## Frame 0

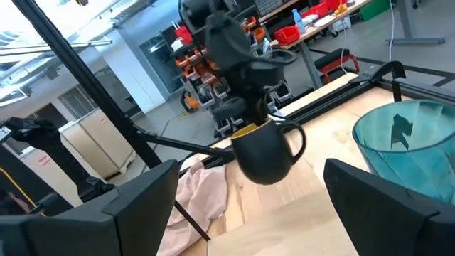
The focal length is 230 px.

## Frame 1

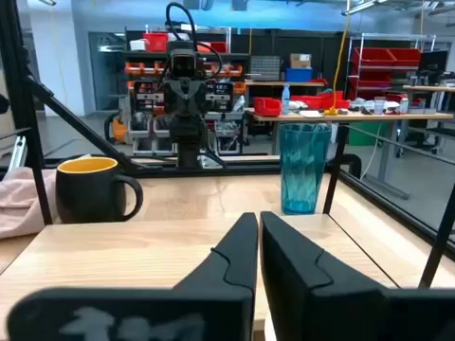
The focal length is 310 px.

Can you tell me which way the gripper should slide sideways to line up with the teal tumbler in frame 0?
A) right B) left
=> A)
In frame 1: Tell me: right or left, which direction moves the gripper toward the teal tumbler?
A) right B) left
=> A)
